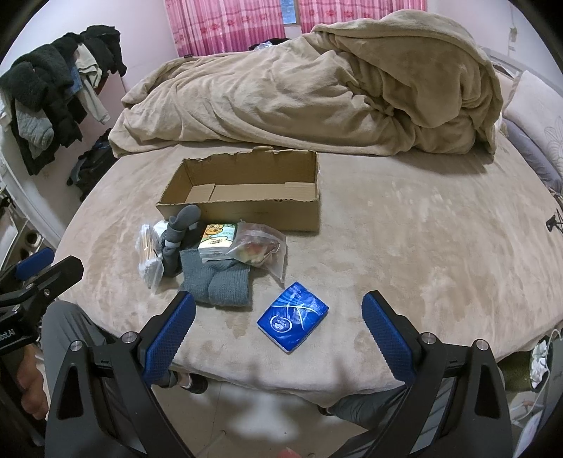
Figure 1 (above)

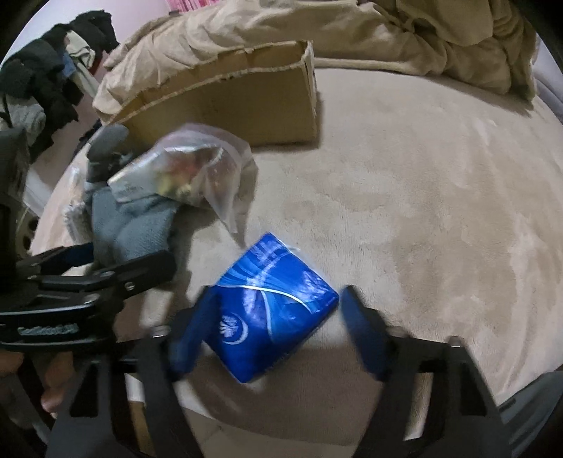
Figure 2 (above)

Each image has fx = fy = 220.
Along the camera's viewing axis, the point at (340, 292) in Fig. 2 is 11.0 cm out.
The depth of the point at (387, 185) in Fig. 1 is 37.7 cm.
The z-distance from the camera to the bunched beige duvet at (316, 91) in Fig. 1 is 37.1 cm.
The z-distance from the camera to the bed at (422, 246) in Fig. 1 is 28.5 cm.
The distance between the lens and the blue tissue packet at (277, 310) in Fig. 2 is 9.9 cm.
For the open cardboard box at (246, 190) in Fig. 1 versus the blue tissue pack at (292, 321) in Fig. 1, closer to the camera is the blue tissue pack.
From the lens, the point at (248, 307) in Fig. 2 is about 10.2 cm away.
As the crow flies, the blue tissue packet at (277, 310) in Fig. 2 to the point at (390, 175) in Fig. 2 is 11.8 cm.
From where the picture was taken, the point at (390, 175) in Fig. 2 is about 13.6 cm away.
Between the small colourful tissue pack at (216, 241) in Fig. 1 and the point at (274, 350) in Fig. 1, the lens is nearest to the point at (274, 350) in Fig. 1.
